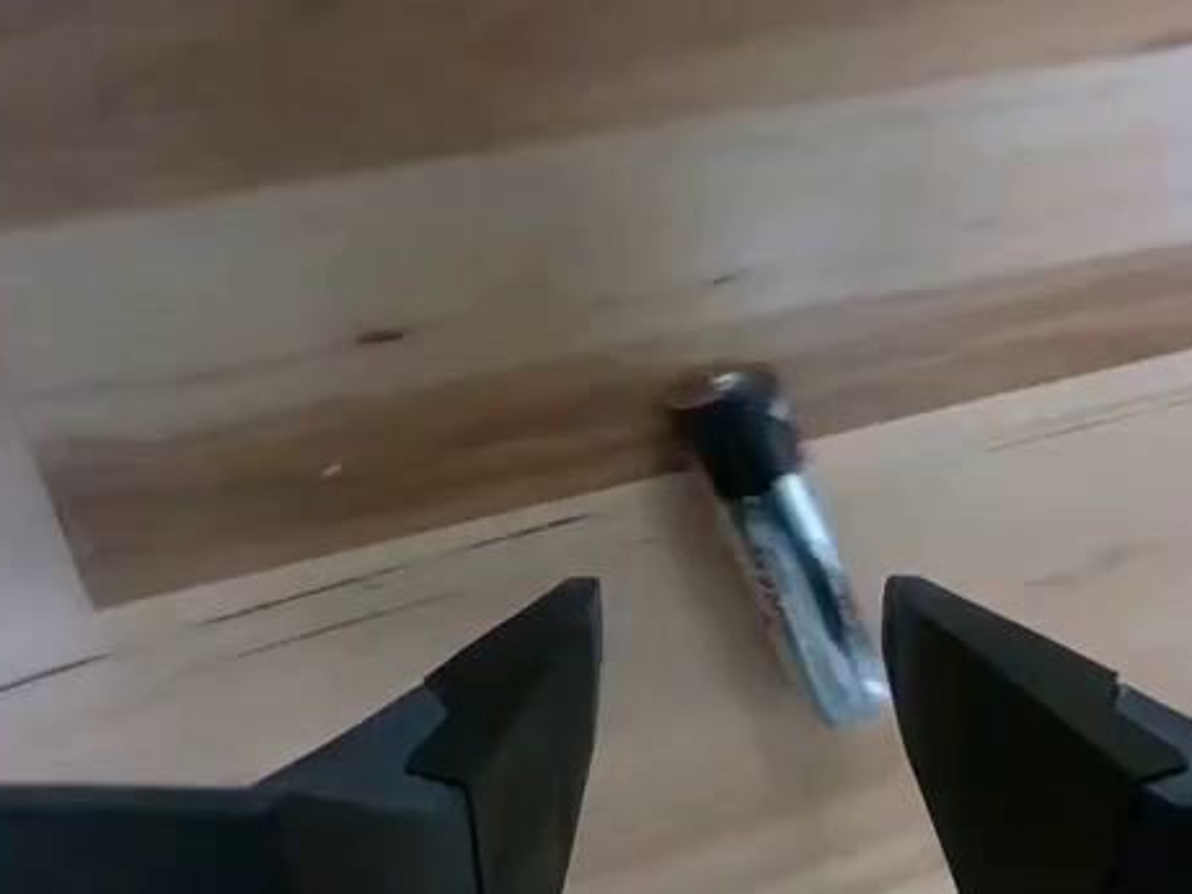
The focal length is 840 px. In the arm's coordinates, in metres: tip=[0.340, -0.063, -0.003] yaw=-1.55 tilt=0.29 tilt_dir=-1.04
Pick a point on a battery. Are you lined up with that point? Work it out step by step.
Battery: at (782, 541)
Spot straight below the gripper: (729, 590)
Offset right in the image ≈ 0.005 m
Offset up in the image ≈ 0.009 m
Image right, in the arm's axes = (cos(yaw), sin(yaw)) = (cos(-1.55), sin(-1.55)) = (0.021, -1.000)
Image up, in the arm's axes = (-sin(yaw), cos(yaw)) = (1.000, 0.021)
Move = offset right × image right + offset up × image up = 0.005 × (0.021, -1.000) + 0.009 × (1.000, 0.021) = (0.009, -0.005) m
New position = tip + move = (0.340, -0.063) + (0.009, -0.005) = (0.349, -0.068) m
Length of the move = √(0.009² + (-0.005)²) = 0.010 m
Lined up (within 0.02 m)? 0.010 < 0.02, so yes
